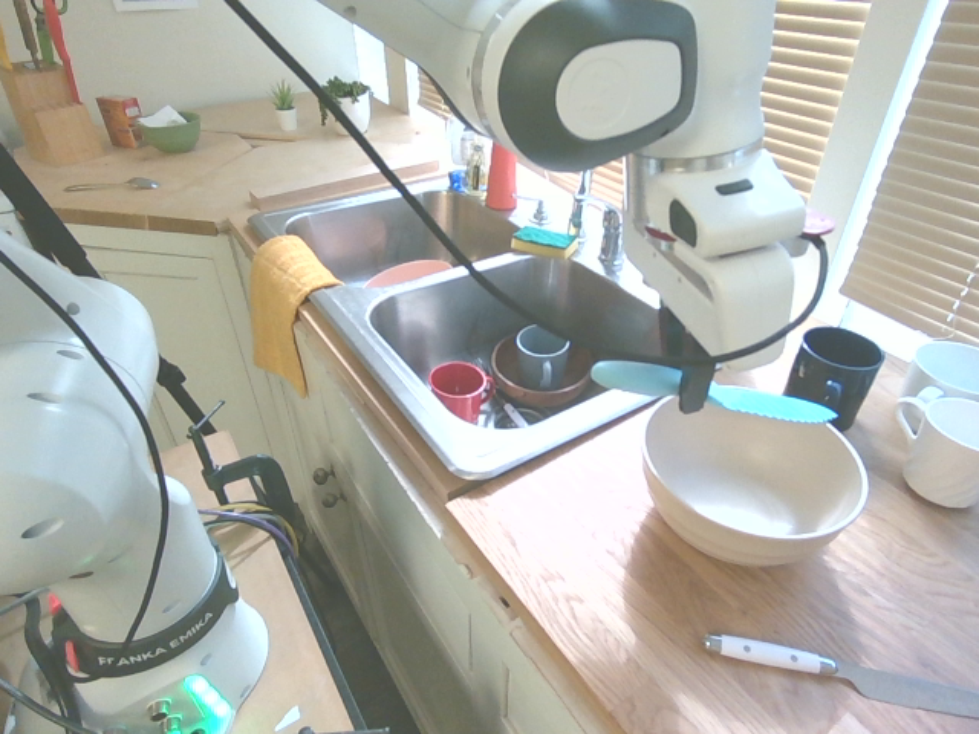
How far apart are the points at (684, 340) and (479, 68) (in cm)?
24.5
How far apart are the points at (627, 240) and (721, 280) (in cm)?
18.2
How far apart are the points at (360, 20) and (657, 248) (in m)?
0.257
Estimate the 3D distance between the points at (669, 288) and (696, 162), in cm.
10.9
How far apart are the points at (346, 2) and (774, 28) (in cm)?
24.7
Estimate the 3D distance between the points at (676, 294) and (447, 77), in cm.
21.9
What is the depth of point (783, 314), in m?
0.359
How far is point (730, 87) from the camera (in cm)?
33.9
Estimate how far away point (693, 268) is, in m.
0.403
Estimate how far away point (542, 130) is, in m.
0.315
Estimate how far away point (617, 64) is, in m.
0.301
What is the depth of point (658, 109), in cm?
31.7
